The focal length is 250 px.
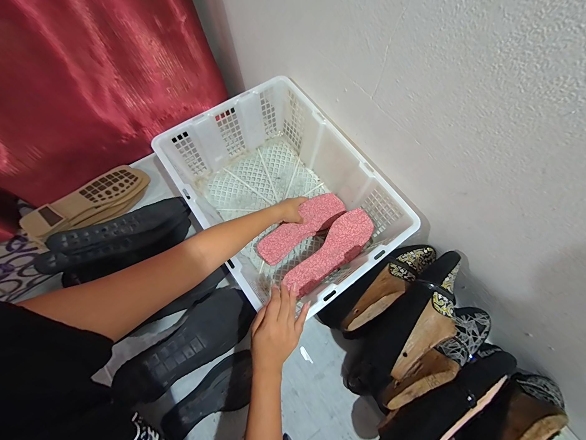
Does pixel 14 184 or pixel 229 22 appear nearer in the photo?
pixel 14 184

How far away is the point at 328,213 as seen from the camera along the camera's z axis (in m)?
0.622

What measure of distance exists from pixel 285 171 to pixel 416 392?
1.799 feet

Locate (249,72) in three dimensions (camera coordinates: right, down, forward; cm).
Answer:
(-15.7, -53.4, 89.3)

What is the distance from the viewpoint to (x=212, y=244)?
0.372 meters

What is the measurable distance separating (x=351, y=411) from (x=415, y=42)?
2.112 ft

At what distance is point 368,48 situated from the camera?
15.13 inches

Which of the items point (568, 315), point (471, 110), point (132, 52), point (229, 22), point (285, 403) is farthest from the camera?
point (229, 22)

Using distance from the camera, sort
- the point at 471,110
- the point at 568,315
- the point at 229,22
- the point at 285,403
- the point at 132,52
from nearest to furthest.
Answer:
the point at 471,110
the point at 568,315
the point at 285,403
the point at 132,52
the point at 229,22

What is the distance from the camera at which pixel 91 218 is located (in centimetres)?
56.8

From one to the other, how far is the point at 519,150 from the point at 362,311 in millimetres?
321

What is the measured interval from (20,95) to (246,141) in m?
0.520

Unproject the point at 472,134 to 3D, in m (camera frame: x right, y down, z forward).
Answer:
(0.241, -0.115, 0.330)

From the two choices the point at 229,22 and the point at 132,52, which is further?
the point at 229,22

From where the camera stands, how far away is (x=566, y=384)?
0.443 m

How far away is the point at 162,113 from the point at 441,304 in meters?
0.873

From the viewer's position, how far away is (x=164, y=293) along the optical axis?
291mm

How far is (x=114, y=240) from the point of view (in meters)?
0.486

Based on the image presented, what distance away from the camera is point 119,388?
0.393m

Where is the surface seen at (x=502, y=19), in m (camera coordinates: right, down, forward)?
(0.208, -0.198, 0.243)

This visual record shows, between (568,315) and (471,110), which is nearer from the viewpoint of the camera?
(471,110)

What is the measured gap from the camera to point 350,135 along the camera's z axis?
540 mm

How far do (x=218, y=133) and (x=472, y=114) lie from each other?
0.493m
